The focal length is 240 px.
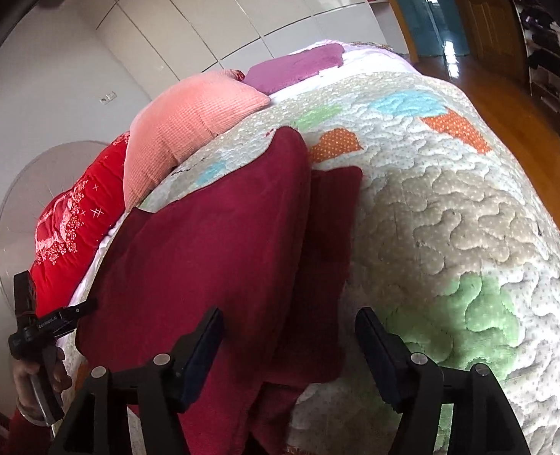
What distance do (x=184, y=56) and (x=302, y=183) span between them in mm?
2145

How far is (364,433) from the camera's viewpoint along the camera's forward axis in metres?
0.072

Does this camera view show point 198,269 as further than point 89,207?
No

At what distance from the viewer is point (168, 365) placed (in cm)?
6.4

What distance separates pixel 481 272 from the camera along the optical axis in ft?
0.291

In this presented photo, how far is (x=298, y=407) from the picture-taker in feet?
0.310

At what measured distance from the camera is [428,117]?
19.4cm

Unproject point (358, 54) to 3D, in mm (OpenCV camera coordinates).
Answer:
(219, -498, 513)

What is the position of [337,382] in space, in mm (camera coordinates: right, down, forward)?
(28, 76, 96)

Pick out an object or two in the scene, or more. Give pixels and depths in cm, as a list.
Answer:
- quilt (456, 229): 11.2 cm
- purple cloth (296, 67): 56.2 cm

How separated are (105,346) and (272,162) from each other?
0.833 ft

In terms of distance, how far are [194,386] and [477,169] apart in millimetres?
217

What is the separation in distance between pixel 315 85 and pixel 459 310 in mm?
487

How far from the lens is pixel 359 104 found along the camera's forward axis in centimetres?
27.5

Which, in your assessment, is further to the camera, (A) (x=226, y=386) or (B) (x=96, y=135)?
(B) (x=96, y=135)

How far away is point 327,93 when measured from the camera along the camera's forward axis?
36.3 centimetres

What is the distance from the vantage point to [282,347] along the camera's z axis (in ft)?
0.364

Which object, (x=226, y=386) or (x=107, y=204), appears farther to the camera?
(x=107, y=204)
